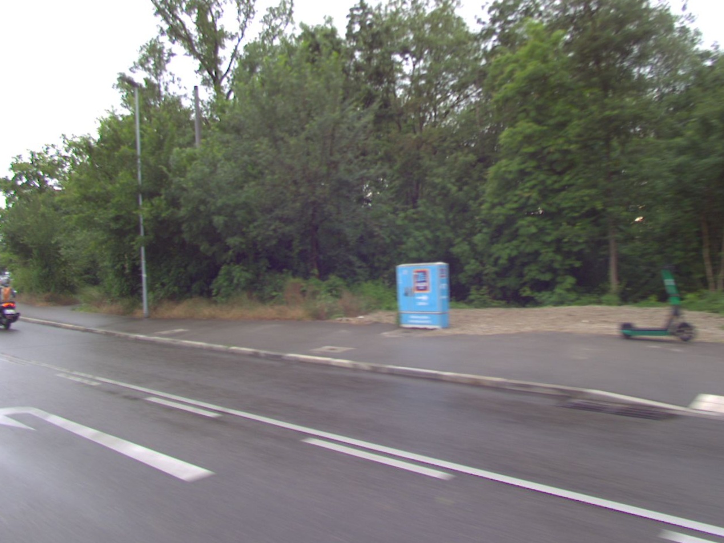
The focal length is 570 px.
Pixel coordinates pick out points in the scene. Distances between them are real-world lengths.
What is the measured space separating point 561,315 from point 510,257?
4883 millimetres

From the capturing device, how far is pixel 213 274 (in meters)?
22.9

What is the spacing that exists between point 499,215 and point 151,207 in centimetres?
1194

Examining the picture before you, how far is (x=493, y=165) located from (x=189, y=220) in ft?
40.7

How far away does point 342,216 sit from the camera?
2056 cm

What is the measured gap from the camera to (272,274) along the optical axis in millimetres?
19123

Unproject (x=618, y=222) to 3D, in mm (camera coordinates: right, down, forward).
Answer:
(7653, -1432, 17078)

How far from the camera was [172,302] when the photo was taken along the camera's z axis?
68.3 feet

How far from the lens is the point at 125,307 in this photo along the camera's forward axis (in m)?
24.6

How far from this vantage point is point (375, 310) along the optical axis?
1707 cm

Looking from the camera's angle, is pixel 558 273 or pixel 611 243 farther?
pixel 558 273

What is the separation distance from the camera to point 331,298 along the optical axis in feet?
56.6

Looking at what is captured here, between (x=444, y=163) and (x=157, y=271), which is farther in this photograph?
(x=444, y=163)

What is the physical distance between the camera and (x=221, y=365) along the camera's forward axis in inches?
412

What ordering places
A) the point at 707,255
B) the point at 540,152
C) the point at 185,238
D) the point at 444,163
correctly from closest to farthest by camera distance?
the point at 707,255, the point at 540,152, the point at 185,238, the point at 444,163

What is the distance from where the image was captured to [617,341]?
1008 centimetres

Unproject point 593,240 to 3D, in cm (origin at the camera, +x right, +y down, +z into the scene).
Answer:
(706, -92, 1739)

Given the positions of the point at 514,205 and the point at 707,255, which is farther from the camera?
the point at 514,205

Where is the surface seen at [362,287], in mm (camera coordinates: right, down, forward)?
(-13, 557, 19914)

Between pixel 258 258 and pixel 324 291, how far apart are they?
12.8 feet

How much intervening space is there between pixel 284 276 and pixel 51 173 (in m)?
66.2

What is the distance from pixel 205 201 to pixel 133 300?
31.8ft

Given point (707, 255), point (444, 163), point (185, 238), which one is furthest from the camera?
point (444, 163)
